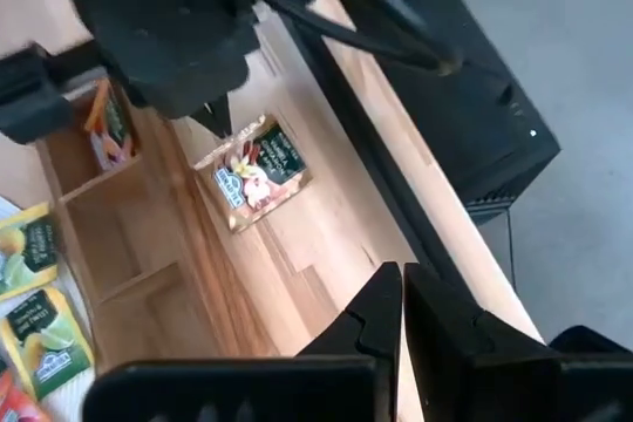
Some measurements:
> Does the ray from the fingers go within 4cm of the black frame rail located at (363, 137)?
yes
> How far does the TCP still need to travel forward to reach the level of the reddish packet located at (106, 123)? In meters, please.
Moving straight along its axis, the tool tip reaches the level of the reddish packet located at (106, 123) after 0.191m.
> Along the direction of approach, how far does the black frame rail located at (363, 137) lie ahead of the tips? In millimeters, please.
Looking down the gripper's axis, the fingertips are behind the black frame rail located at (363, 137) by 188mm.
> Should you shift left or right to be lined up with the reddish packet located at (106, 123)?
In this image, the reddish packet located at (106, 123) sits on the gripper's left.
